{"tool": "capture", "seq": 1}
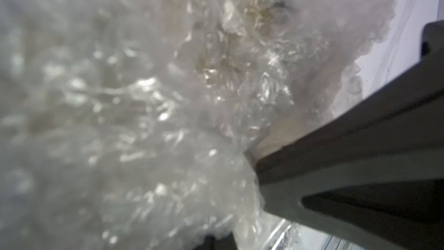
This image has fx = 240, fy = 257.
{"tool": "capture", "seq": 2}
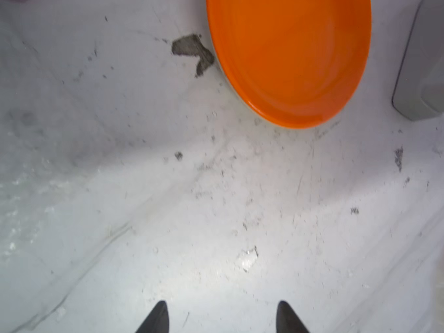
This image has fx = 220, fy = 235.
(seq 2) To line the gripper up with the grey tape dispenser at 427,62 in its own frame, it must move 9.3 centimetres up.
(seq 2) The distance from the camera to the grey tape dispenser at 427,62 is 22.4 centimetres.
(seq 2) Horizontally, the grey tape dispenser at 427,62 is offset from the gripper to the right.
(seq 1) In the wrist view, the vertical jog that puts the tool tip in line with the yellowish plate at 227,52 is 6.3 centimetres up.
